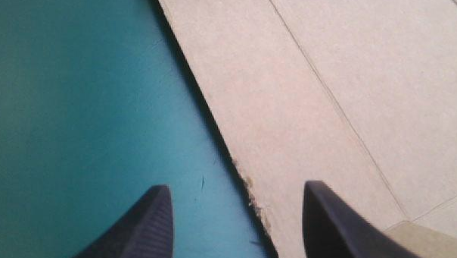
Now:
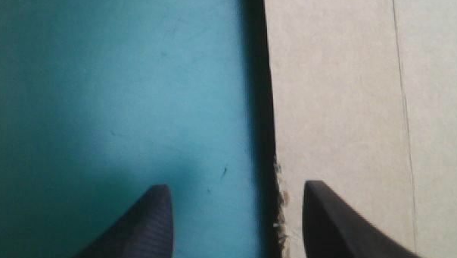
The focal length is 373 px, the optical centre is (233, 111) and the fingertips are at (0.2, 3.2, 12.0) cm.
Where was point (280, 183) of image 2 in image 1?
[241, 172]
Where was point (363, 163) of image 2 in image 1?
[307, 141]
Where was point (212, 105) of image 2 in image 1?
[178, 140]
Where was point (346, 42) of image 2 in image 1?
[259, 67]
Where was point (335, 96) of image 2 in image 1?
[263, 102]
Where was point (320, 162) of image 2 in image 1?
[268, 150]
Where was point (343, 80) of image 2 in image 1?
[266, 91]
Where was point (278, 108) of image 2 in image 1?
[220, 123]
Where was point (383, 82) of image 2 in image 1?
[302, 83]
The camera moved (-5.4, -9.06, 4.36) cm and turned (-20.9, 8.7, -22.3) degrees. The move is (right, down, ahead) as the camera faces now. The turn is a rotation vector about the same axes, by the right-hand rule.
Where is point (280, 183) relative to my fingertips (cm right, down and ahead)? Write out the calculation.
Same point in image 1: (241, 172)
Lens distortion: small
With the camera's turn undone = (241, 172) rotated by (20.9, -8.7, 22.3) degrees = (187, 25)
Shift in y = 25 - 183 = -158 px
Pixels from centre = 25 - 111 = -86 px
Depth = (focal length × move down - pixels from centre × move ahead) / shift = (373 × (-9.06) - (-86) × 4.36) / (-158) = (-3379.38 - (-374.96)) / (-158) = -3004.42 / (-158) = 19.0 cm
Right of the camera = (x - centre x) × depth / focal length = (280 - 233) × 19.0 / 373 = 2.4 cm
Down from the camera = (y - centre y) × depth / focal length = (183 - 111) × 19.0 / 373 = 3.7 cm
From the fingertips = (right, down, depth) - fingertips = (2.4, 3.7, 19.0) - (0.2, 3.2, 12.0) = (2.2, 0.5, 7.0) cm
If I closed now, would that point be between the fingertips? no
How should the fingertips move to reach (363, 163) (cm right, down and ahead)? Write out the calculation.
Same point in image 1: (307, 141)
Lens distortion: small
With the camera's turn undone = (307, 141) rotated by (20.9, -8.7, 22.3) degrees = (261, 22)
Shift in y = 22 - 163 = -141 px
Pixels from centre = 22 - 111 = -89 px
Depth = (focal length × move down - pixels from centre × move ahead) / shift = (373 × (-9.06) - (-89) × 4.36) / (-141) = (-3379.38 - (-388.04)) / (-141) = -2991.34 / (-141) = 21.2 cm
Right of the camera = (x - centre x) × depth / focal length = (363 - 233) × 21.2 / 373 = 7.4 cm
Down from the camera = (y - centre y) × depth / focal length = (163 - 111) × 21.2 / 373 = 3.0 cm
From the fingertips = (right, down, depth) - fingertips = (7.4, 3.0, 21.2) - (0.2, 3.2, 12.0) = (7.2, -0.2, 9.2) cm
If I closed now, would that point be between the fingertips? no
